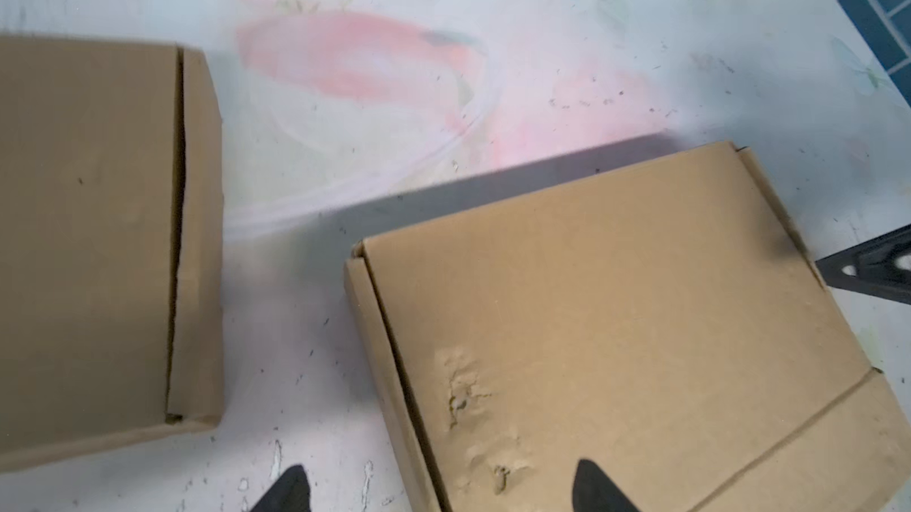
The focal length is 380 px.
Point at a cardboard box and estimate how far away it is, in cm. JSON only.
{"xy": [65, 186], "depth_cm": 15.2}
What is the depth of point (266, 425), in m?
0.19
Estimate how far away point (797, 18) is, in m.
0.46
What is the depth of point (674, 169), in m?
0.24
